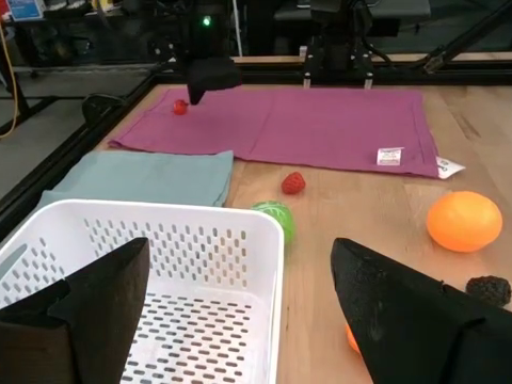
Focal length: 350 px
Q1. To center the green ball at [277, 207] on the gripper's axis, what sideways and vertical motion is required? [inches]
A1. 2.0 to the right and 2.6 down

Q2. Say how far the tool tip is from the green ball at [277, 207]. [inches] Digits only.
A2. 8.7

